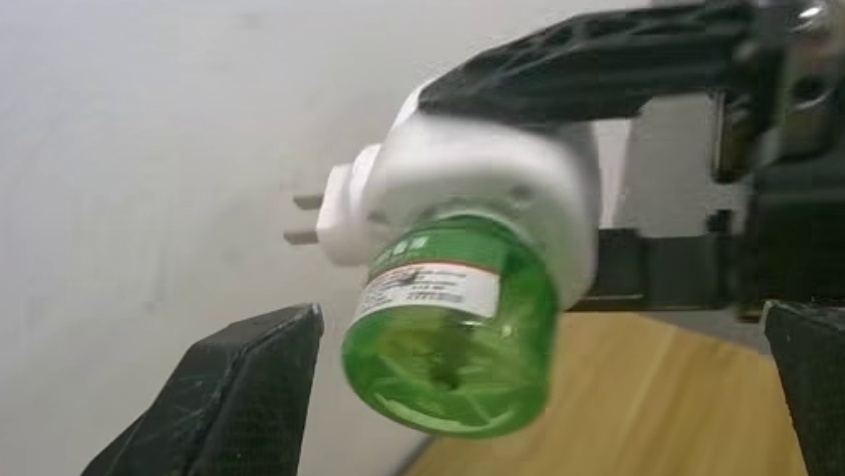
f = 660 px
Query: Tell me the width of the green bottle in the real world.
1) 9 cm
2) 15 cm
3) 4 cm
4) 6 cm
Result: 3
